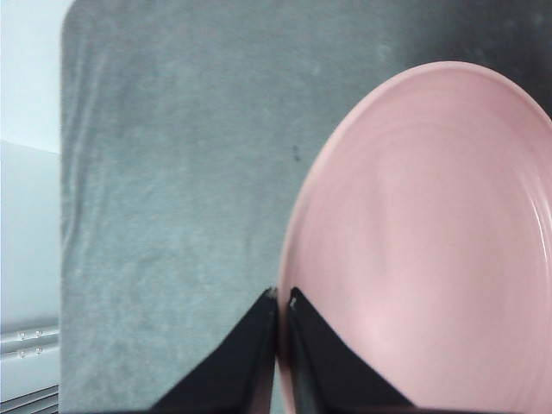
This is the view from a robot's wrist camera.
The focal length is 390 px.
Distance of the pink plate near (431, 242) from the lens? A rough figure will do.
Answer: 18cm.
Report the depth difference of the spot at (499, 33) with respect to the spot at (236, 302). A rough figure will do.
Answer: -9cm.
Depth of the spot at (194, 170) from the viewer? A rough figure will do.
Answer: 45cm.
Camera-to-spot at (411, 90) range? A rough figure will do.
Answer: 17cm.
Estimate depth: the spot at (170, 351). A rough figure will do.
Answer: 44cm.
